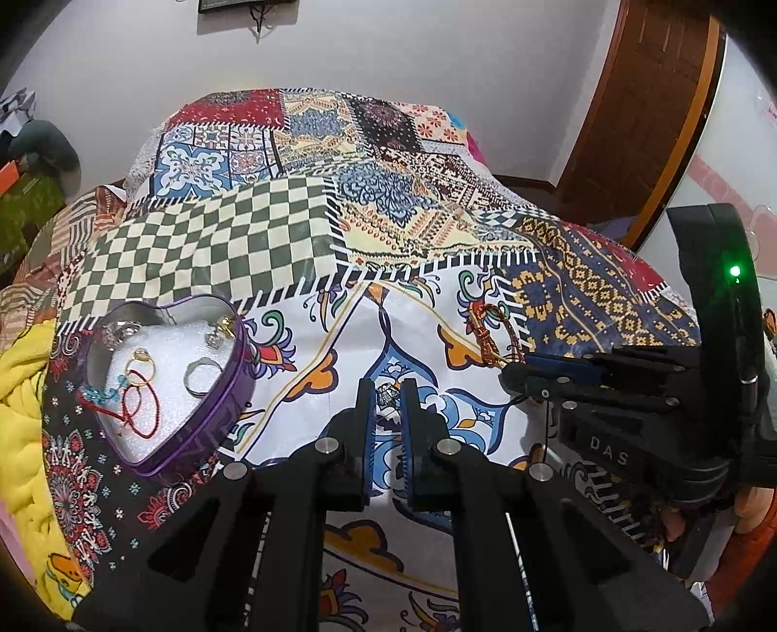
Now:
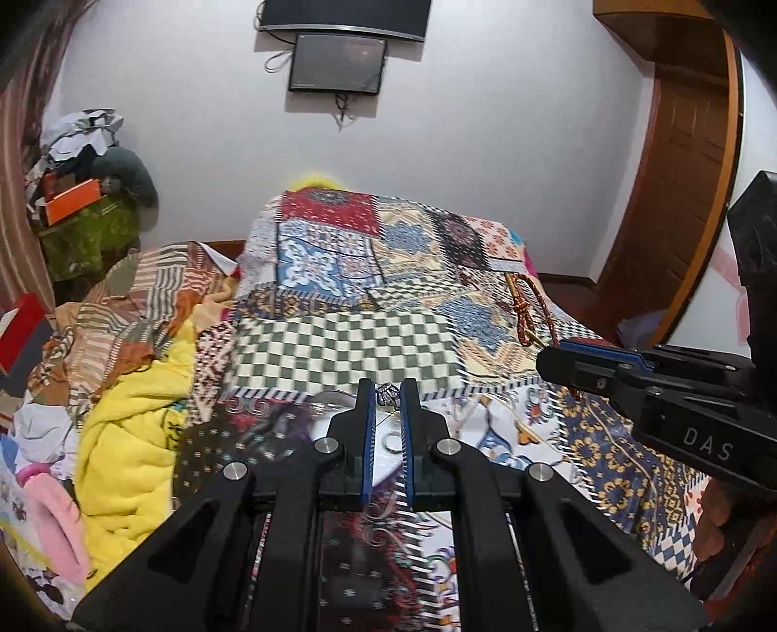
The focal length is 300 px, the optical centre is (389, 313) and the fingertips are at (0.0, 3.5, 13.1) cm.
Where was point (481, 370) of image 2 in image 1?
[375, 246]
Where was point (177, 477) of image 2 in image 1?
[43, 450]
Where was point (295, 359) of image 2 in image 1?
[117, 272]
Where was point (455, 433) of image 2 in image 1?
[326, 354]
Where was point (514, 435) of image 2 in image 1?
[439, 353]
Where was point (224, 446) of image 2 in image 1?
[46, 404]
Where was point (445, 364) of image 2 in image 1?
[310, 239]
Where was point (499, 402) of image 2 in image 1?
[405, 294]
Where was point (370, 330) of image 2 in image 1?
[215, 212]
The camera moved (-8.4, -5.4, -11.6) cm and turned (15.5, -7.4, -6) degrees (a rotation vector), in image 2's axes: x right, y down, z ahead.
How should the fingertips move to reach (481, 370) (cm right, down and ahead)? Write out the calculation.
In image 1: (375, 246)
Lens distortion: too large to triangulate
Estimated depth ≈ 32.0 cm
Right of the camera ≈ 10.2 cm
Down from the camera ≈ 6.4 cm
Offset = (right, down, depth) - fingertips = (10.2, 6.4, 32.0) - (0.0, 3.5, 13.1) = (10.2, 2.9, 18.9) cm
Between the fingers? no
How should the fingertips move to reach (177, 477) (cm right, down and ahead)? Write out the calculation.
In image 1: (43, 450)
Lens distortion: too large to triangulate
Estimated depth ≈ 21.4 cm
Right of the camera ≈ -21.8 cm
Down from the camera ≈ 16.8 cm
Offset = (right, down, depth) - fingertips = (-21.8, 16.8, 21.4) - (0.0, 3.5, 13.1) = (-21.8, 13.3, 8.3) cm
Between the fingers? no
